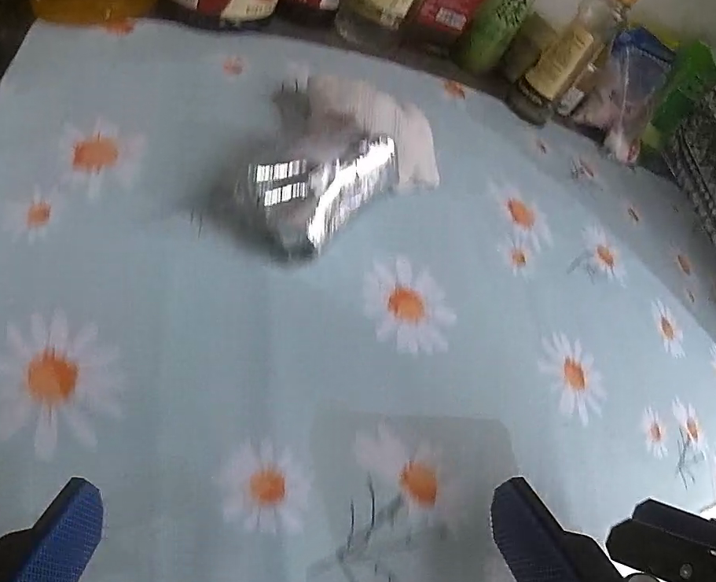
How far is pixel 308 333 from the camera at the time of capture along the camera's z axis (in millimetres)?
235

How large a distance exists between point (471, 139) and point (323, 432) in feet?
0.97

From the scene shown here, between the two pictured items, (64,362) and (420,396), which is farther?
(420,396)

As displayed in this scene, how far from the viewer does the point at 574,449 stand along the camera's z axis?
0.27 metres

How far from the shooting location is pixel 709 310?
483mm

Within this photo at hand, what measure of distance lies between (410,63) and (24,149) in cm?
35.1

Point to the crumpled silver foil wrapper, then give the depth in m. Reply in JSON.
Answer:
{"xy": [310, 194], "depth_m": 0.225}

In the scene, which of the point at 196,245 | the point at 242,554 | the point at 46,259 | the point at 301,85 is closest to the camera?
the point at 242,554

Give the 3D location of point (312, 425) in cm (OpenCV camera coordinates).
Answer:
(-2.0, 6.0, 21.1)

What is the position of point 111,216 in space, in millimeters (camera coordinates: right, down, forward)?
(-124, -41, 223)

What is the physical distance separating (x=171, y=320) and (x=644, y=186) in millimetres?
612

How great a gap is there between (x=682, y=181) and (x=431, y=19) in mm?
527

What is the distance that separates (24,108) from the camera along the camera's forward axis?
236mm

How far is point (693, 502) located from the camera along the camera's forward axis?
1.006ft

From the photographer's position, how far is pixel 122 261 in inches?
8.41

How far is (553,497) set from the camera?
247 mm

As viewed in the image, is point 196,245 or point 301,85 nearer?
point 196,245

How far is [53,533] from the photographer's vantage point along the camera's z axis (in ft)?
0.24
